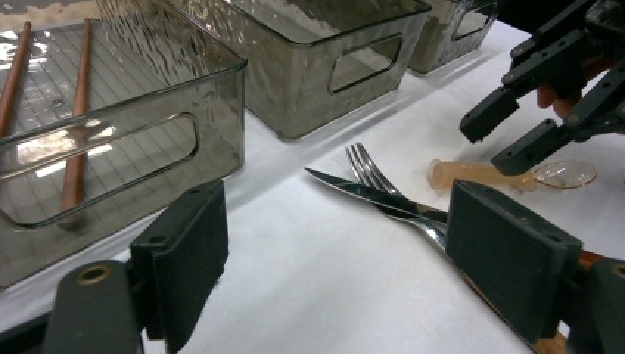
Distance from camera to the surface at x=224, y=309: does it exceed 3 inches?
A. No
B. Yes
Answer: B. Yes
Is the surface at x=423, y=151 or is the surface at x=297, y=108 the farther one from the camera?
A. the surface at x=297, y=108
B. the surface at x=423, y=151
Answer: B. the surface at x=423, y=151
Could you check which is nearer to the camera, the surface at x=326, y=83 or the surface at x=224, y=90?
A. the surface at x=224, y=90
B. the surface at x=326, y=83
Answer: A. the surface at x=224, y=90
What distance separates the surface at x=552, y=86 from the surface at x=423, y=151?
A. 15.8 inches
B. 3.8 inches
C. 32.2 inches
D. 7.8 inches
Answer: B. 3.8 inches
